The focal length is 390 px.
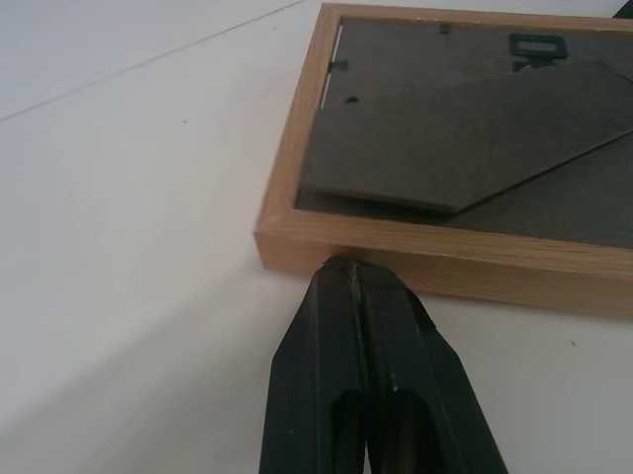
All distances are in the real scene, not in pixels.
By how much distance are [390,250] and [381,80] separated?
7.1 centimetres

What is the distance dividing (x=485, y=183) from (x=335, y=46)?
8.2 centimetres

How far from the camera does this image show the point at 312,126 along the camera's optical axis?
0.370 ft

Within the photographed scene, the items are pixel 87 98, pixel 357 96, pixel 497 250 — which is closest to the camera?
pixel 497 250

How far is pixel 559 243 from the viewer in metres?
0.09

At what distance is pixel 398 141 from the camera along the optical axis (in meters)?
0.11

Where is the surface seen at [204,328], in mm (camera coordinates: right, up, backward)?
(-31, -25, -109)

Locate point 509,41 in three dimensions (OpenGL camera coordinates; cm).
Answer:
(7.2, 7.4, -14.4)

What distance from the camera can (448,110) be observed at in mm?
116

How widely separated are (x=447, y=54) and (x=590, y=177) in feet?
0.22

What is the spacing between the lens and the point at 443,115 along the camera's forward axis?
11.4 cm

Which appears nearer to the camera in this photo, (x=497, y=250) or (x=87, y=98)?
(x=497, y=250)

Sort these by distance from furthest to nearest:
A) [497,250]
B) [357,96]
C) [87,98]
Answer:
[87,98]
[357,96]
[497,250]

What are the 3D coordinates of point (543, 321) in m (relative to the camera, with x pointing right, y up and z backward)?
(0.062, -0.023, -0.105)

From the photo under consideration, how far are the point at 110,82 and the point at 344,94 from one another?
13.2cm

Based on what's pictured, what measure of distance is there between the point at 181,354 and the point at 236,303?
0.065 ft

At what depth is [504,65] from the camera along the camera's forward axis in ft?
0.45

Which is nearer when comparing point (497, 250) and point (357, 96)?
point (497, 250)

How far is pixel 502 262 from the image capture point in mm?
87

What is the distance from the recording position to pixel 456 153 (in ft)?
0.34

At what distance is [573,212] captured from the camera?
9.5 centimetres

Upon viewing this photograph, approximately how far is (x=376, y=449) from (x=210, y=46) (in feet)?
0.69
